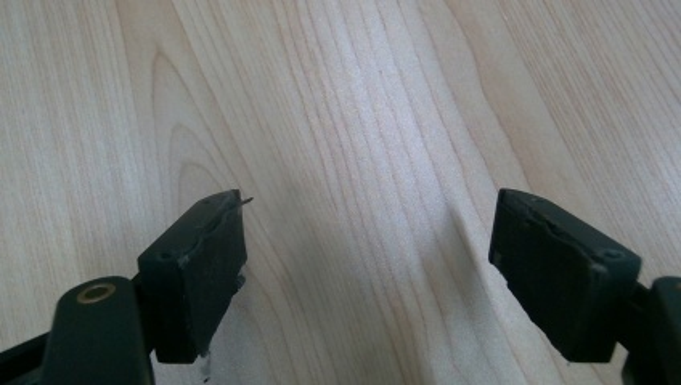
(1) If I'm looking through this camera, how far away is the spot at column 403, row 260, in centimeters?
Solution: 12.1 centimeters
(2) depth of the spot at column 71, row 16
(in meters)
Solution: 0.136 meters
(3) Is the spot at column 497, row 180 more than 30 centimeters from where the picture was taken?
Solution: No
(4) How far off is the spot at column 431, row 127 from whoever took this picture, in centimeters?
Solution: 12.9 centimeters
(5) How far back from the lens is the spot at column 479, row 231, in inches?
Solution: 4.8 inches
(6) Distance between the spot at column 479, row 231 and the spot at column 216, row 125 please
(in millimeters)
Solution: 102 millimeters
